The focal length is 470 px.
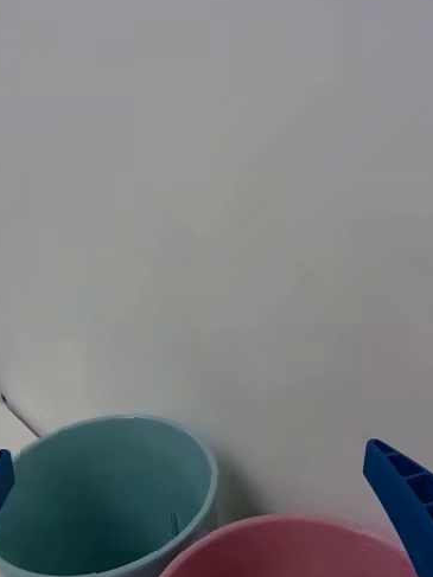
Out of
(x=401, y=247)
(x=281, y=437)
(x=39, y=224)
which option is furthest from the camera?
(x=39, y=224)

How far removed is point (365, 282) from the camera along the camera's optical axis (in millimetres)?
237

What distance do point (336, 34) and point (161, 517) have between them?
0.369 meters

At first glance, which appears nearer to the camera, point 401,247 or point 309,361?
point 401,247

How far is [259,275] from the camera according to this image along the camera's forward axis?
28.7 centimetres

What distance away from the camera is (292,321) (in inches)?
10.91

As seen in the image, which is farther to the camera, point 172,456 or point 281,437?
point 172,456

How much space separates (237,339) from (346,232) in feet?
0.365

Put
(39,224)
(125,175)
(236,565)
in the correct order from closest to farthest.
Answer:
(236,565), (125,175), (39,224)

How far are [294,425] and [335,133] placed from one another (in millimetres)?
175

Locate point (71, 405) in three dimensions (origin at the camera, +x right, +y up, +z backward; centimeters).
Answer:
(-18.7, -15.2, -58.2)

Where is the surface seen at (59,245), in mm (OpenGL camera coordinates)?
(-163, 44, -482)

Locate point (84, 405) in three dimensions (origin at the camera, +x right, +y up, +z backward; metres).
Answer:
(-0.159, -0.142, -0.547)

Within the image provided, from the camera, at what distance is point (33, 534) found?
343mm

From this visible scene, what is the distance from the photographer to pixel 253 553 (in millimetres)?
270

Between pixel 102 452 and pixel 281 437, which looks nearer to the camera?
pixel 281 437

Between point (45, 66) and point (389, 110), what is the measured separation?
318mm

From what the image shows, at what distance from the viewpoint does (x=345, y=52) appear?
217mm

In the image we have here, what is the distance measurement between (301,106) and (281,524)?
23.1 centimetres

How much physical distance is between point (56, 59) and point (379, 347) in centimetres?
34.2

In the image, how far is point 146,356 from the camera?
41.0 cm

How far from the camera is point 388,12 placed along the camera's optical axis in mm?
201

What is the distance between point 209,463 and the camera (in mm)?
324
